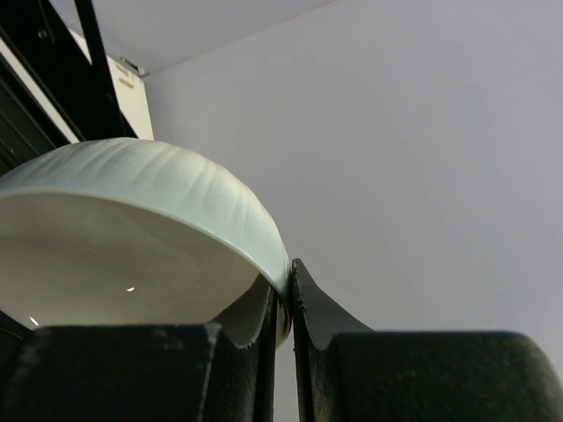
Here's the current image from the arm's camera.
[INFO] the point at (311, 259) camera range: 499 mm
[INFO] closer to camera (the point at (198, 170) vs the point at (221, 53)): the point at (198, 170)
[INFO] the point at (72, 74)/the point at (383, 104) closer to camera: the point at (72, 74)
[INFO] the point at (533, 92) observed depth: 440 mm
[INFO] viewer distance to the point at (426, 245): 466 mm
